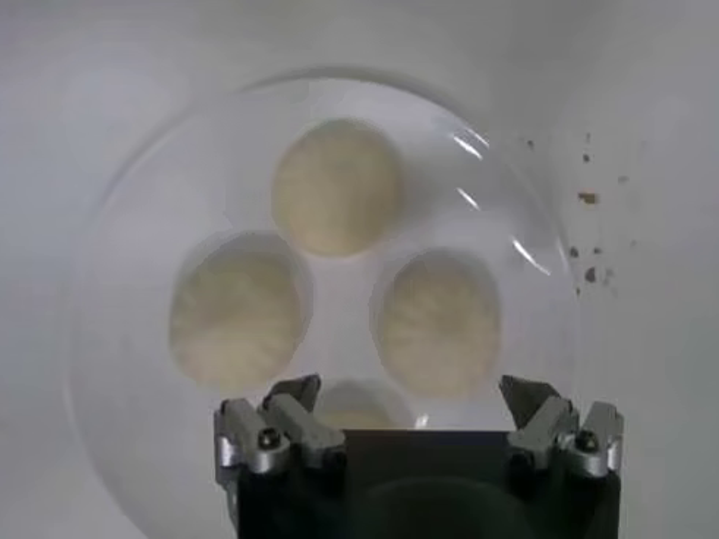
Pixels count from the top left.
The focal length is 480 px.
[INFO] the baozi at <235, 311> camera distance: 30.3 cm.
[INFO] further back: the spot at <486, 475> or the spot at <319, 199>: The spot at <319, 199>.
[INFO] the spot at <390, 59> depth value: 32.4 cm.
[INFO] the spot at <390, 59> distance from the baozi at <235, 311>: 19.6 cm.
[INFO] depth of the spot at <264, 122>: 29.7 cm.
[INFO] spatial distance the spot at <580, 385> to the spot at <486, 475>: 20.9 cm.
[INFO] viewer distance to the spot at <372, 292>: 31.0 cm.
